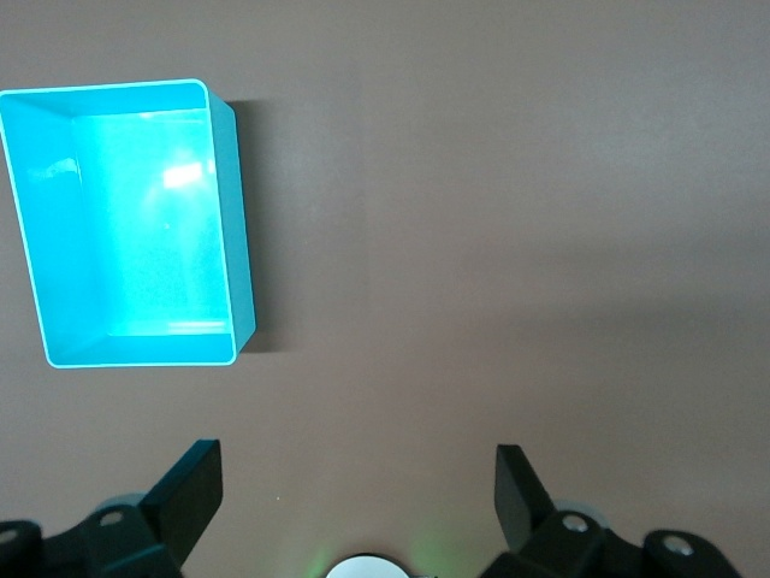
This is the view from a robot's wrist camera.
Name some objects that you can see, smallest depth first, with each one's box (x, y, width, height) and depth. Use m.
- blue plastic bin: [0, 79, 255, 289], 0.617 m
- white round object: [94, 493, 52, 19], 0.711 m

